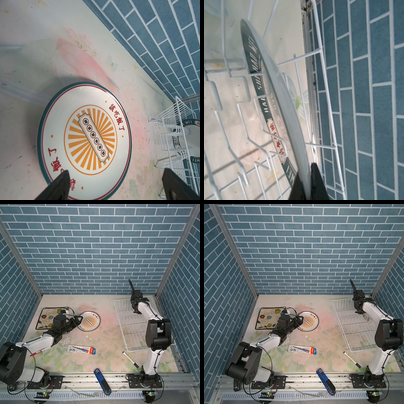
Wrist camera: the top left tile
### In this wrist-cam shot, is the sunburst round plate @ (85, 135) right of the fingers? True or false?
false

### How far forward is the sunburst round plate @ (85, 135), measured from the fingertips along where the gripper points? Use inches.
4.3 inches more.

